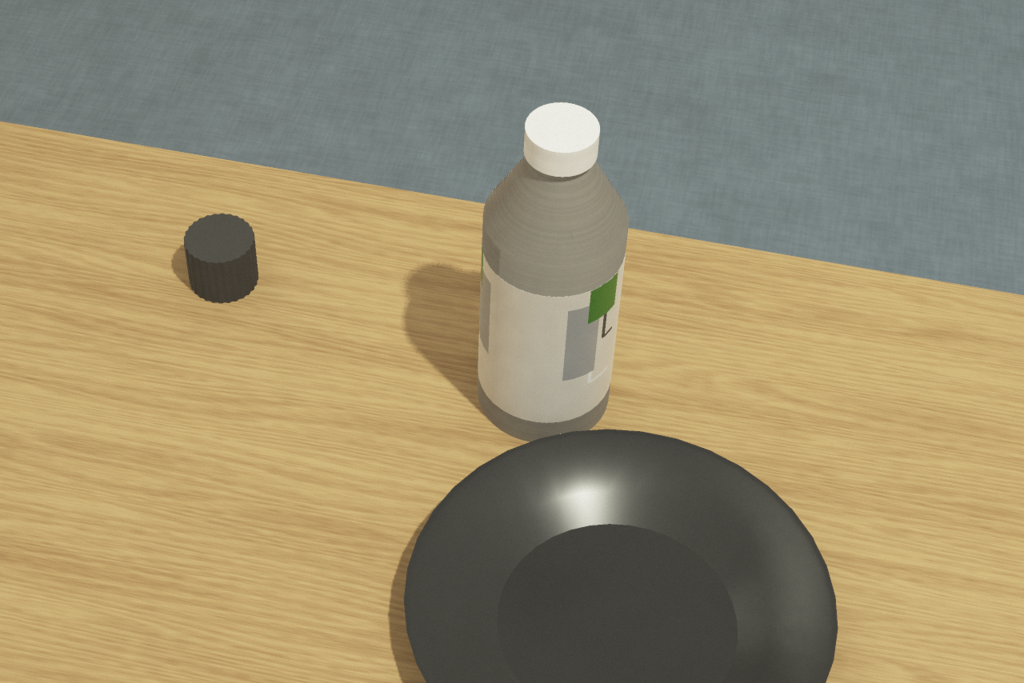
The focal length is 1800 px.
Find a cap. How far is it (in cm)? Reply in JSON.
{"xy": [221, 257], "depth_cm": 85.2}
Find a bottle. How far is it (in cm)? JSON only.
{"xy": [550, 281], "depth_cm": 74.0}
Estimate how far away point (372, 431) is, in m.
0.821
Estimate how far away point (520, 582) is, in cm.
76.4
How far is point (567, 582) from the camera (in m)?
0.765
